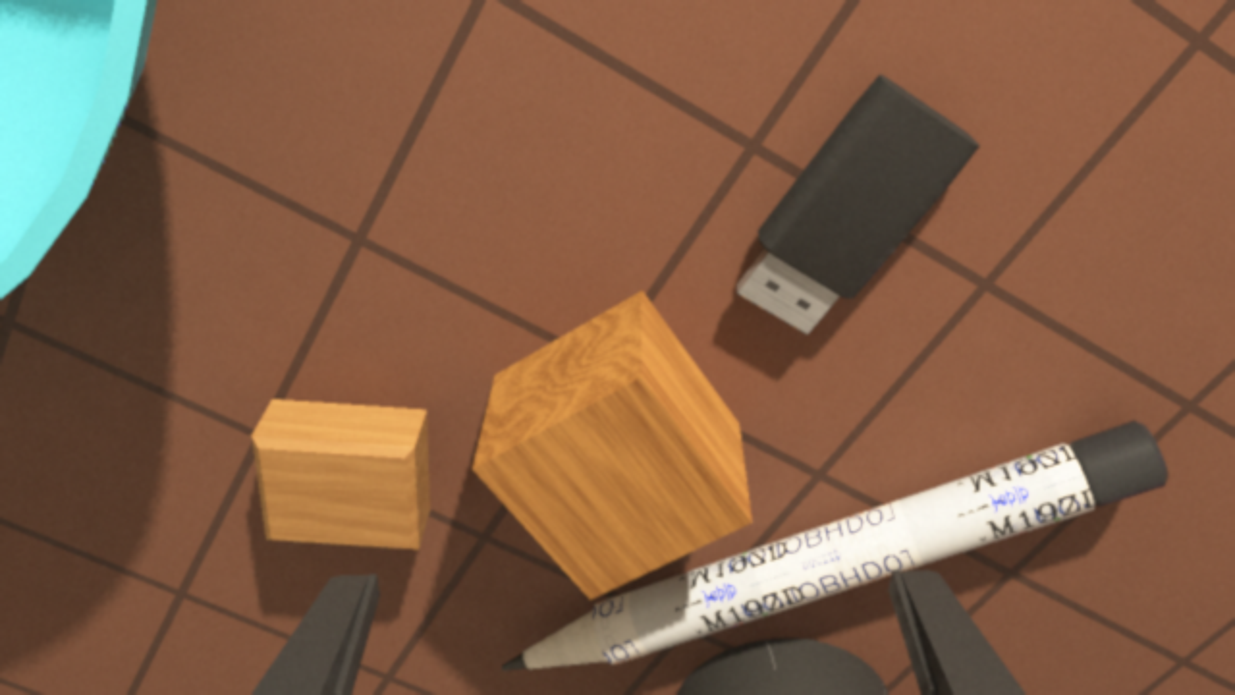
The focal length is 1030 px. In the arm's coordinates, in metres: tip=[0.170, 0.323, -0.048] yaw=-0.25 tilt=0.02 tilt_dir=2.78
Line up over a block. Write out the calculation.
Block: at (614, 448)
Spot straight below the gripper: (634, 504)
Offset right in the image ~ -0.003 m
Offset up in the image ~ 0.011 m
Image right, in the arm's axes = (cos(yaw), sin(yaw)) = (cos(-0.25), sin(-0.25)) = (0.969, -0.247)
Image up, in the arm's axes = (-sin(yaw), cos(yaw)) = (0.247, 0.969)
Move = offset right * image right + offset up * image up = -0.003 * (0.969, -0.247) + 0.011 * (0.247, 0.969) = (0.000, 0.011) m
Goal = tip + move = (0.170, 0.323) + (0.000, 0.011) = (0.170, 0.334) m
Length of the move = sqrt(0.000**2 + 0.011**2) = 0.011 m
Lined up before the move (within 0.02 m)? 0.011 < 0.02, so yes
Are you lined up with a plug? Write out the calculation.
Plug: at (853, 203)
Spot straight below the gripper: (634, 504)
Offset right in the image ~ 0.034 m
Offset up in the image ~ 0.042 m
Image right, in the arm's axes = (cos(yaw), sin(yaw)) = (cos(-0.25), sin(-0.25)) = (0.969, -0.247)
Image up, in the arm's axes = (-sin(yaw), cos(yaw)) = (0.247, 0.969)
Move = offset right * image right + offset up * image up = 0.034 * (0.969, -0.247) + 0.042 * (0.247, 0.969) = (0.043, 0.032) m
Goal = tip + move = (0.170, 0.323) + (0.043, 0.032) = (0.213, 0.355) m
Length of the move = sqrt(0.043**2 + 0.032**2) = 0.054 m
Lined up (within 0.02 m)? 0.054 >= 0.02, so no
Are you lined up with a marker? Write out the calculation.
Marker: at (863, 549)
Spot straight below the gripper: (634, 504)
Offset right in the image ~ 0.041 m
Offset up in the image ~ -0.024 m
Image right, in the arm's axes = (cos(yaw), sin(yaw)) = (cos(-0.25), sin(-0.25)) = (0.969, -0.247)
Image up, in the arm's axes = (-sin(yaw), cos(yaw)) = (0.247, 0.969)
Move = offset right * image right + offset up * image up = 0.041 * (0.969, -0.247) + (-0.024) * (0.247, 0.969) = (0.034, -0.033) m
Goal = tip + move = (0.170, 0.323) + (0.034, -0.033) = (0.204, 0.290) m
Length of the move = sqrt(0.034**2 + (-0.033)**2) = 0.047 m
Lined up (within 0.02 m)? 0.047 >= 0.02, so no
